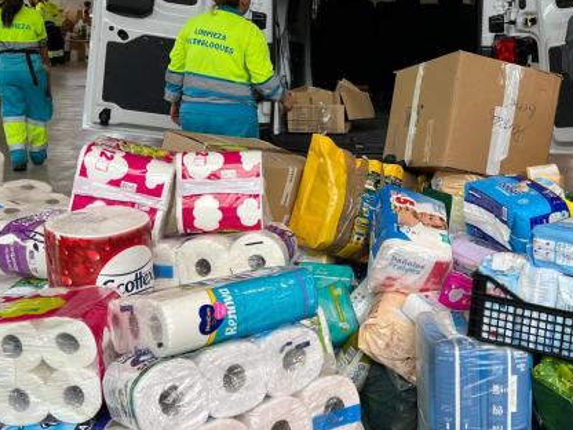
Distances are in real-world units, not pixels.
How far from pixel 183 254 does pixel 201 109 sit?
5.41 feet

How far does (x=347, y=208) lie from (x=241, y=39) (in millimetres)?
1190

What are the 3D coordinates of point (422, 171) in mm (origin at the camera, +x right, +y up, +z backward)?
(570, 182, -3266)

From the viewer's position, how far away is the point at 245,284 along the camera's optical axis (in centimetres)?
171

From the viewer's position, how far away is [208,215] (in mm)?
2319

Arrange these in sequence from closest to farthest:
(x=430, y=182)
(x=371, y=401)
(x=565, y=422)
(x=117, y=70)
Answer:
(x=565, y=422), (x=371, y=401), (x=430, y=182), (x=117, y=70)

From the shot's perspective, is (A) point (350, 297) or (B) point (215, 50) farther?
(B) point (215, 50)

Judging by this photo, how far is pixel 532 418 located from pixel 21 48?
16.2 ft

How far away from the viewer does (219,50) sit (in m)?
3.59

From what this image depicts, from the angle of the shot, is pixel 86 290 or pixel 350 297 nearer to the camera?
pixel 86 290

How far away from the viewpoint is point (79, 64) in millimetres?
17896

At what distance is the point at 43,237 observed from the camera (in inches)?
84.0

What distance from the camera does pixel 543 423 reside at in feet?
6.73

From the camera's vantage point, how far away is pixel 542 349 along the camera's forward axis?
6.51ft

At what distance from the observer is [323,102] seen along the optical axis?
17.4 ft

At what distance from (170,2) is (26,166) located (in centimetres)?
252

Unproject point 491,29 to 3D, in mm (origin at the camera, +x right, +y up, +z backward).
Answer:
(1131, 1026, -4249)

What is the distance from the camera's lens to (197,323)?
1.59m

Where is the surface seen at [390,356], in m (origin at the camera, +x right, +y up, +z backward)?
(0.31, -0.42, -2.34)

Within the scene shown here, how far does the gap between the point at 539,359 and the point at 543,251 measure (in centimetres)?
29

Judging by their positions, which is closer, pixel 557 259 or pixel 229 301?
pixel 229 301

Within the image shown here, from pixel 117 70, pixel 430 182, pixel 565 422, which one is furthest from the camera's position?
pixel 117 70

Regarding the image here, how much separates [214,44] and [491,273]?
1980mm
